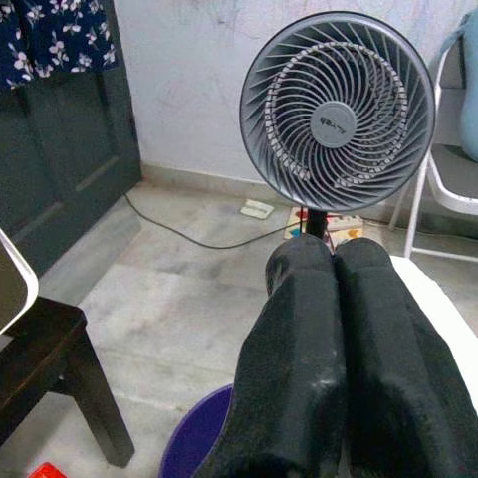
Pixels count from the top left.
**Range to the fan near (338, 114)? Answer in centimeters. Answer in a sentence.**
Looking through the camera, the fan near (338, 114) is about 52.2 cm away.

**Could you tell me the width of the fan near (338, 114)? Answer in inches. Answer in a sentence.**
The fan near (338, 114) has a width of 10.0 in.

